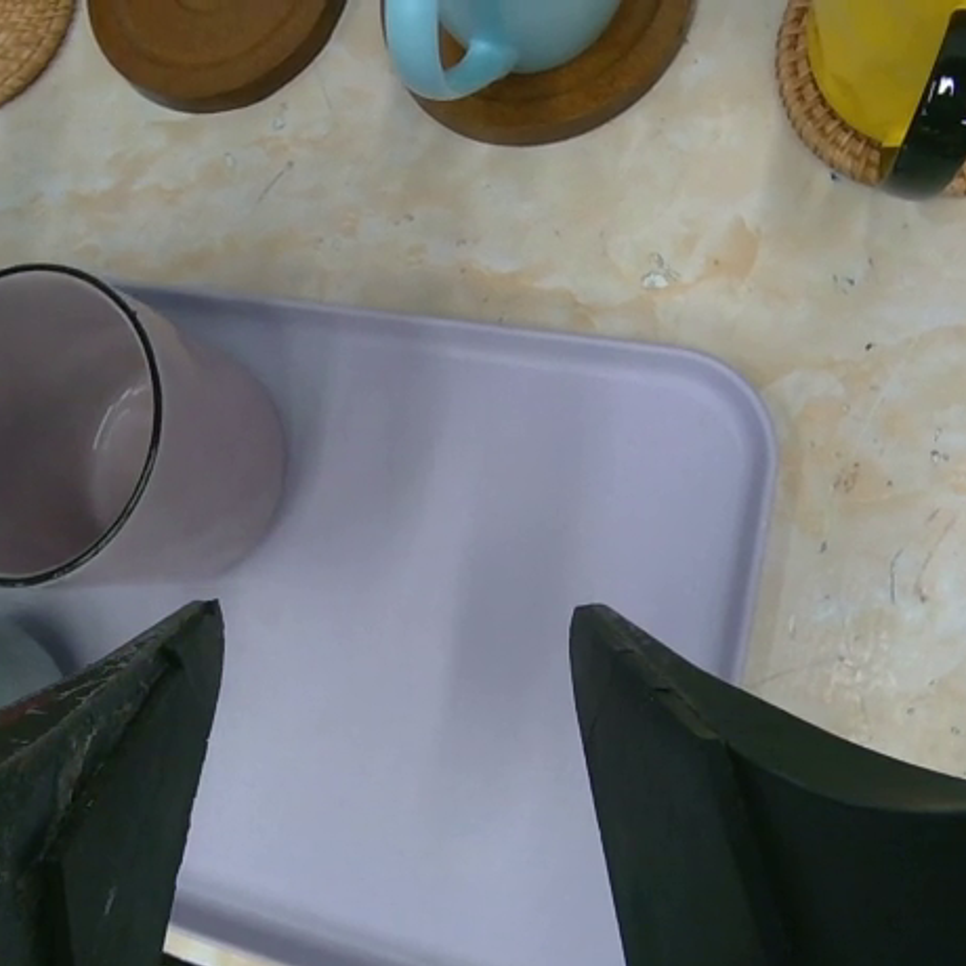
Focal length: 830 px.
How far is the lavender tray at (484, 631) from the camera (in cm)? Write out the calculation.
Real span ≈ 22.2 cm
Edge pixels: (269, 956), (376, 313)
Apparent span = √((376 − 269)² + (956 − 313)²) = 652 px
Depth = focal length × real span / apparent span = 830 × 22.2 / 652 = 28.3 cm
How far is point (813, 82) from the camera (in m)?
0.257
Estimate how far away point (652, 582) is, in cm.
26.0
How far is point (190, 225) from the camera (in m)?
0.315
